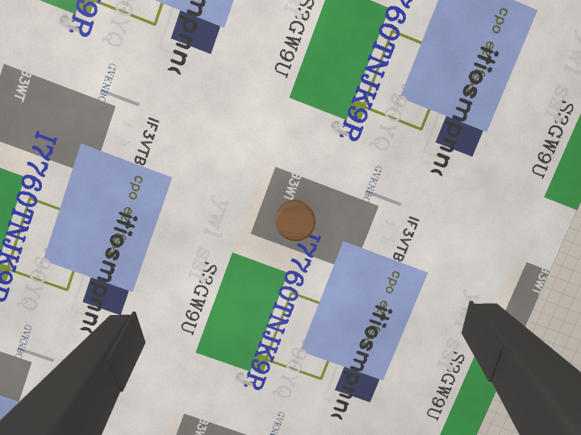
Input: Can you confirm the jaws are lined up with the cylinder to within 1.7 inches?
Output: yes
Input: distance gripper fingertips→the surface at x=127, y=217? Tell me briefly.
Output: The gap from the gripper tips to the surface at x=127, y=217 is around 6.6 inches.
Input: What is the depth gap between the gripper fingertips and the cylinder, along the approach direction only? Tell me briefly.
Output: The along-axis distance from the fingertips to the cylinder works out to 3.9 inches.
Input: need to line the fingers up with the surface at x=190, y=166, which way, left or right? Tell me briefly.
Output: The lateral correction needed for the surface at x=190, y=166 is to the left.
